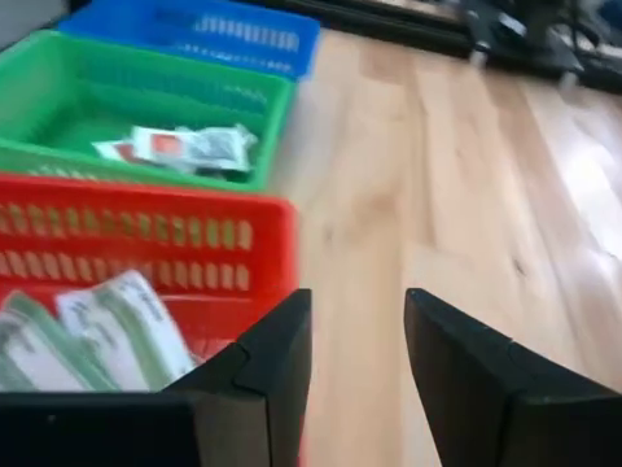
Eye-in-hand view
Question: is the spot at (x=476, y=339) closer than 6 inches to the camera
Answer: yes

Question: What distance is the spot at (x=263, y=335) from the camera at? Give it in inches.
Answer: 3.1 inches

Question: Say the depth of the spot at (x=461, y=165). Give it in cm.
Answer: 32.0 centimetres

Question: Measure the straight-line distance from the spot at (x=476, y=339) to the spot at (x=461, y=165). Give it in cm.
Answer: 26.9 centimetres

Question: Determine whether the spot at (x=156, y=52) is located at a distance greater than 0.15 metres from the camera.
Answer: yes

